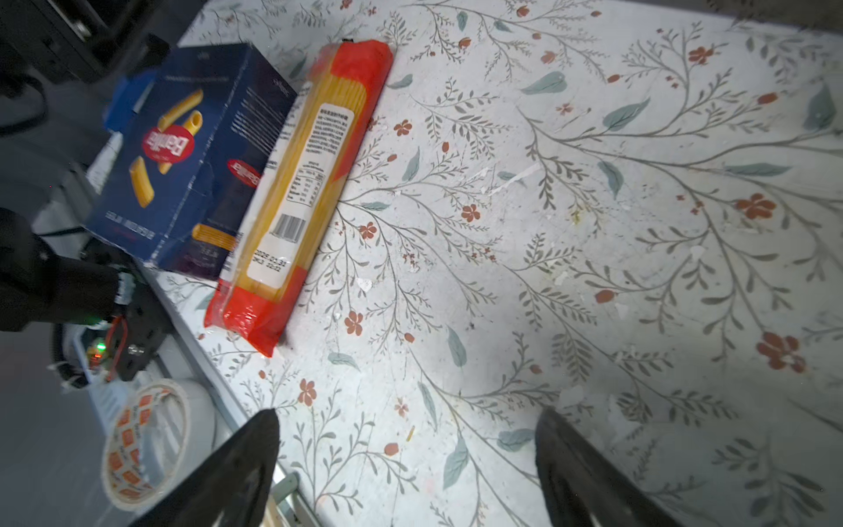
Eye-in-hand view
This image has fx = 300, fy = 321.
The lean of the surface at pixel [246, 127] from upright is 9 degrees.
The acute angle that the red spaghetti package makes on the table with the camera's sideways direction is 70 degrees.
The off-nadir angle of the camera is 23 degrees.
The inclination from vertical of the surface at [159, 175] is 85 degrees.
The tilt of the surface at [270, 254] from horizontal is 19 degrees.
